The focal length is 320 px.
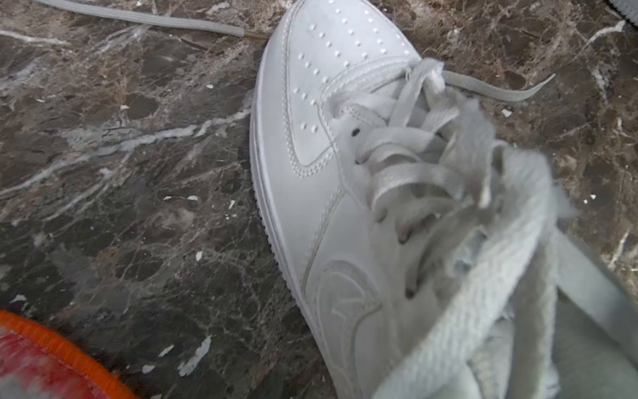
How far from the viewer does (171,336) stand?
0.163 m

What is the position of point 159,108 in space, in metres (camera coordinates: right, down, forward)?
(-0.088, -0.048, 0.200)

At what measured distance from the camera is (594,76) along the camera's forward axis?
22.9 centimetres

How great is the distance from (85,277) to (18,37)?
0.139 m

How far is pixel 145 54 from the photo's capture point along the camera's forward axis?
0.211m

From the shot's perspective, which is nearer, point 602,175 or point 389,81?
point 389,81

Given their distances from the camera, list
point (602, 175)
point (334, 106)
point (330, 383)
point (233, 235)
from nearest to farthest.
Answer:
point (334, 106) < point (330, 383) < point (233, 235) < point (602, 175)

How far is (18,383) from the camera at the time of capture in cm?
14.9

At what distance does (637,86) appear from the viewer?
229mm

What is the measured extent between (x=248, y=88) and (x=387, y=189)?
0.481 feet

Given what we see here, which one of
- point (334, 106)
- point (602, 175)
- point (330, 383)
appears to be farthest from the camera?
point (602, 175)

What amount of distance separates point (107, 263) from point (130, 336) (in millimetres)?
35

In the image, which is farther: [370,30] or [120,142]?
[120,142]

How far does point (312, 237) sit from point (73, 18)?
203 mm

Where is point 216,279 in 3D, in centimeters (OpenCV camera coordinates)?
(-5.0, 3.7, 17.2)

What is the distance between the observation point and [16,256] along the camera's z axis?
0.172m

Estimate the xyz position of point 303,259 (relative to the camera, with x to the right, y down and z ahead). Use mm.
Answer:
(-5, 22, 129)

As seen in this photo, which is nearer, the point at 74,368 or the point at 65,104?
the point at 74,368

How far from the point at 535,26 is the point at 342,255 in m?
0.263

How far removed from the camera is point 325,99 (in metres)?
0.138

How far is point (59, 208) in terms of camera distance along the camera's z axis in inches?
7.08

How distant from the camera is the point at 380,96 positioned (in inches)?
5.00

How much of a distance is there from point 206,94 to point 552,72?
9.82 inches
